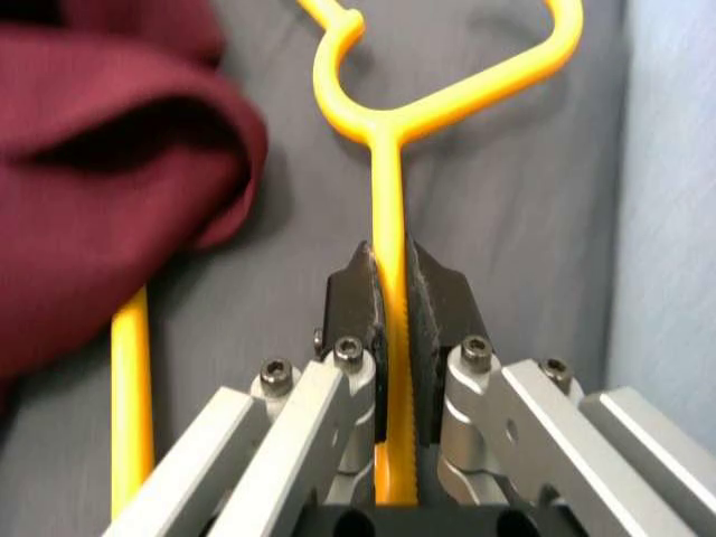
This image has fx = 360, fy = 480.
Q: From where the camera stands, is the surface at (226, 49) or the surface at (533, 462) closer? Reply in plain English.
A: Measured from the camera, the closer of the surface at (226, 49) and the surface at (533, 462) is the surface at (533, 462).
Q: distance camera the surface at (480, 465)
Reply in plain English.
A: From the viewpoint of this photo, the surface at (480, 465) is 8.6 centimeters away.
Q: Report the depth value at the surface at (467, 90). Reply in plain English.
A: The camera's distance to the surface at (467, 90) comes out to 14.8 centimeters.
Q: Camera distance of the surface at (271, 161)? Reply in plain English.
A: Measured from the camera, the surface at (271, 161) is 16.3 centimeters away.
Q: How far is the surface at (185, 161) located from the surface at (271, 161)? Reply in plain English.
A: A string stretched from the surface at (185, 161) to the surface at (271, 161) would measure 3.6 centimeters.
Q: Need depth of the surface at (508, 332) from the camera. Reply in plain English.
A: The z-distance from the camera to the surface at (508, 332) is 13.5 centimeters.
